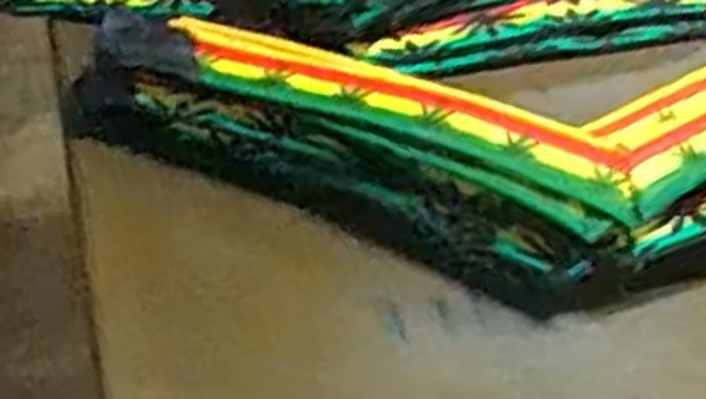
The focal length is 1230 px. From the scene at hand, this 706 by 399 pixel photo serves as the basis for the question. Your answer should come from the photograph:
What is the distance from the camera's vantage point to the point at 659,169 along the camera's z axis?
429 mm

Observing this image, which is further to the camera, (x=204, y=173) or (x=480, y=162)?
(x=204, y=173)

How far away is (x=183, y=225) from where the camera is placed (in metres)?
0.472

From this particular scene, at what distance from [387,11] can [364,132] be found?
0.333 feet

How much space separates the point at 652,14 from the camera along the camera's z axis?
56.1 centimetres

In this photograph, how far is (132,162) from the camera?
0.490 metres

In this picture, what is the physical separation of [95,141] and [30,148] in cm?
110.7

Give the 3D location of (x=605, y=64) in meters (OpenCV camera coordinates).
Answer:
(0.112, -0.060, 0.546)

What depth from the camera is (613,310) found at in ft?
1.475

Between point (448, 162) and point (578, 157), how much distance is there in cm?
4.5

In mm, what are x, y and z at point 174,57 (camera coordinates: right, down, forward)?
(-69, -55, 471)

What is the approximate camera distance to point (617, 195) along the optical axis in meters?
0.420

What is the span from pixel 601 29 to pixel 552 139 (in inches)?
5.48

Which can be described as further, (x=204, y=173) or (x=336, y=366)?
(x=204, y=173)

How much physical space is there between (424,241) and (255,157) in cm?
7.4

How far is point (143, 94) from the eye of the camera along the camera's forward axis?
480 mm

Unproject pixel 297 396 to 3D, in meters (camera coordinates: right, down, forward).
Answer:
(-0.019, 0.068, 0.430)

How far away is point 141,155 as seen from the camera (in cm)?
48.9

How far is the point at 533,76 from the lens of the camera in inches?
21.26

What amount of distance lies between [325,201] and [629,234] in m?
0.114

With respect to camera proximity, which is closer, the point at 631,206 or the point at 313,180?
the point at 631,206
